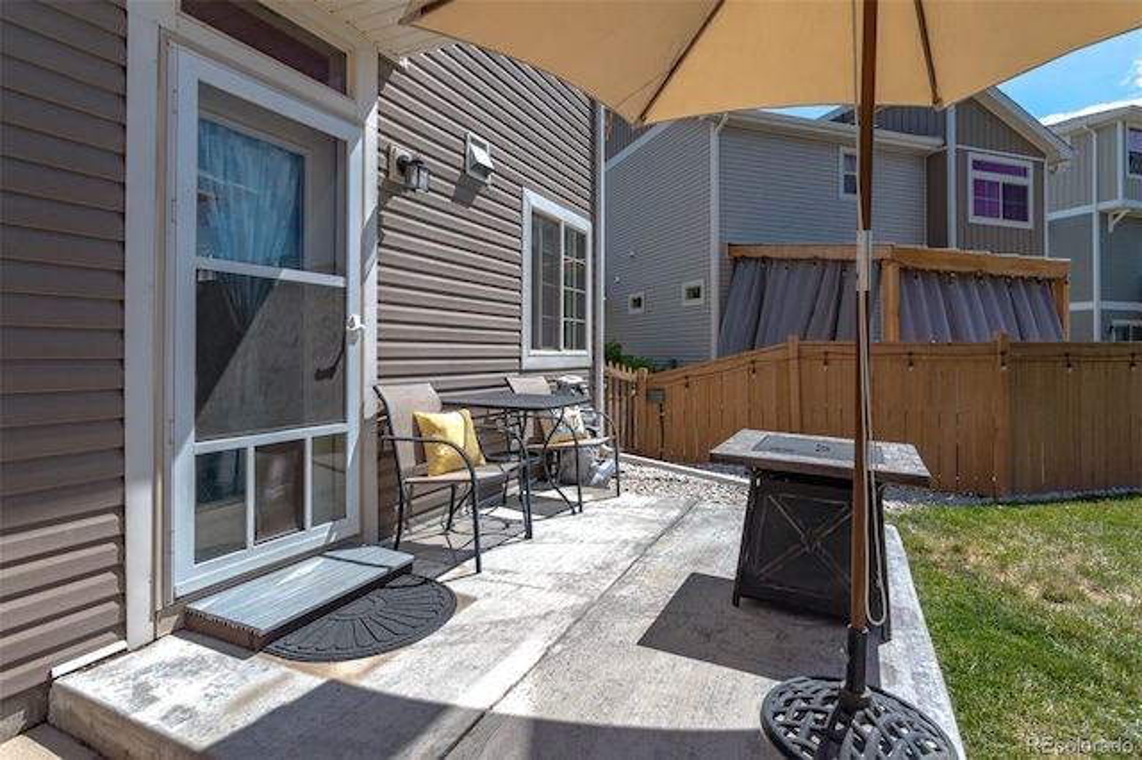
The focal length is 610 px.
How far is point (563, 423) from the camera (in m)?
4.738
